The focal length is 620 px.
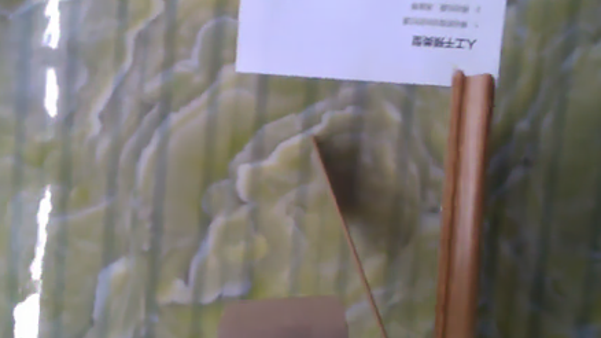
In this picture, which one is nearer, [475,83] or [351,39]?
[475,83]

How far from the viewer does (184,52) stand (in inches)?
19.87

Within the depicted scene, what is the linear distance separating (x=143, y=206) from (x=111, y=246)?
0.043m

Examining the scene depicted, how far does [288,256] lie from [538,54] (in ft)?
0.835

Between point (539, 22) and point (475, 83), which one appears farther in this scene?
point (539, 22)

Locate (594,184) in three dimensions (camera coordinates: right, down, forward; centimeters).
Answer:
(23.3, 1.3, 49.5)

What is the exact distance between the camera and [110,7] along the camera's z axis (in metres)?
0.506

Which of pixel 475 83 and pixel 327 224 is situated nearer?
pixel 475 83

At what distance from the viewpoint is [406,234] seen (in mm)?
503

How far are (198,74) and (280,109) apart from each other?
2.84 inches

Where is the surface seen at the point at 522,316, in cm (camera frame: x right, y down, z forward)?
(18.0, 12.0, 50.2)

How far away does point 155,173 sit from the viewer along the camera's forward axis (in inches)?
20.10

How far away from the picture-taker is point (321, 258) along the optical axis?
0.508 meters

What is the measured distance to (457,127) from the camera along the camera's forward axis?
25.3 centimetres

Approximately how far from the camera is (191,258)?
51.3 cm

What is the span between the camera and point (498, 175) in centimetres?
49.8

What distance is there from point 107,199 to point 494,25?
13.45 inches

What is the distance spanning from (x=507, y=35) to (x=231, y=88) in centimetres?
22.2

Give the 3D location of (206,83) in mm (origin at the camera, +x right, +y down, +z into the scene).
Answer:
(-76, -69, 505)

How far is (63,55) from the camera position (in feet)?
1.671

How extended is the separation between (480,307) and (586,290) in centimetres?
8.4
